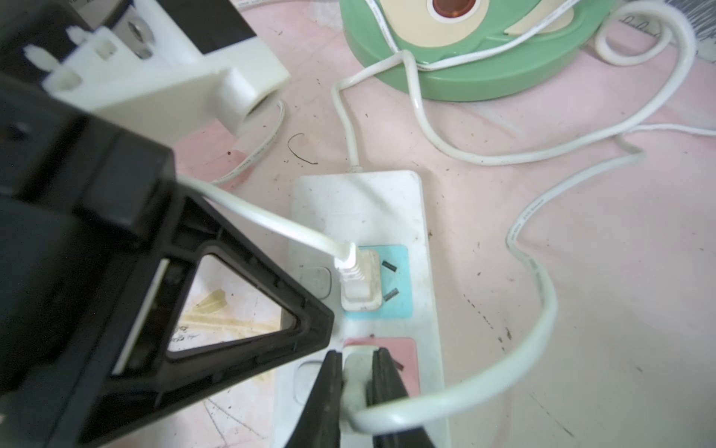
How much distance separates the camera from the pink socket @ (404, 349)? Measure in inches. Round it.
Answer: 5
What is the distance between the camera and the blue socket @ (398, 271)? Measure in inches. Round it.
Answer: 6
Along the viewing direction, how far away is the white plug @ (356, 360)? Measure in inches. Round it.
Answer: 3
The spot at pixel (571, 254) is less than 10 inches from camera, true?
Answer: Yes
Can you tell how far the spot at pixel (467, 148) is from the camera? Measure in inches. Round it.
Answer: 7
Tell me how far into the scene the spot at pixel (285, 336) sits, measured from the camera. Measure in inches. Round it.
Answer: 4
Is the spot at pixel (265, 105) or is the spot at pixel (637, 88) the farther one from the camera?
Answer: spot at pixel (637, 88)
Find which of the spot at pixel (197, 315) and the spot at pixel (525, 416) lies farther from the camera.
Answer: spot at pixel (197, 315)
